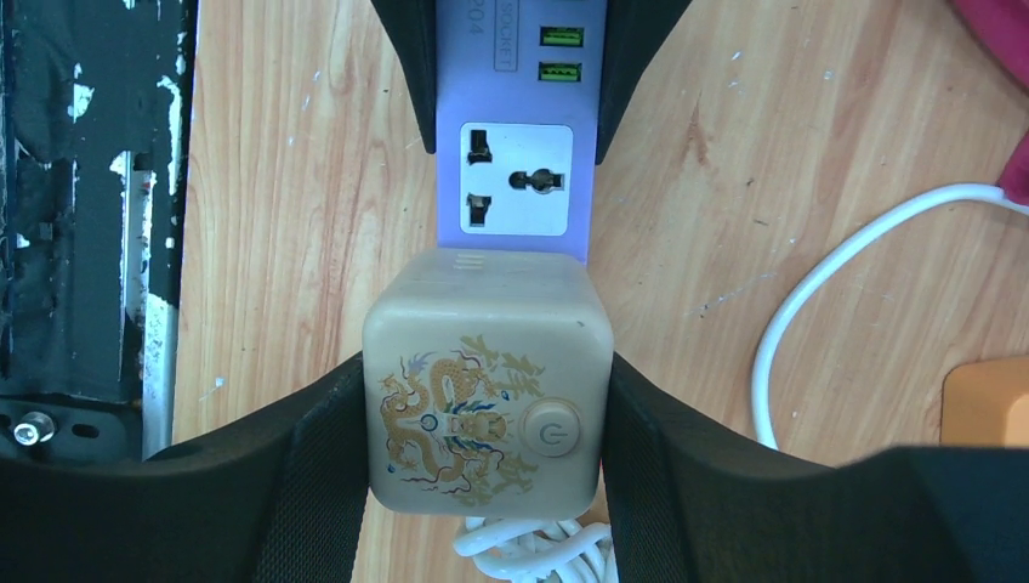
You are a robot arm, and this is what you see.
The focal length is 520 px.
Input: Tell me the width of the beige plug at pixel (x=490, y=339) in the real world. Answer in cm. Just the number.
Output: 5.4
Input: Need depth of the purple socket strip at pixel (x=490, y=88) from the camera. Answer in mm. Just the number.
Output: 152
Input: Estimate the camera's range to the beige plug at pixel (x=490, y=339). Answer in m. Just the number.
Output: 0.114
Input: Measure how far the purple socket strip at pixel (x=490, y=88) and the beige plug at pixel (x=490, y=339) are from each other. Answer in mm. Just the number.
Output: 79
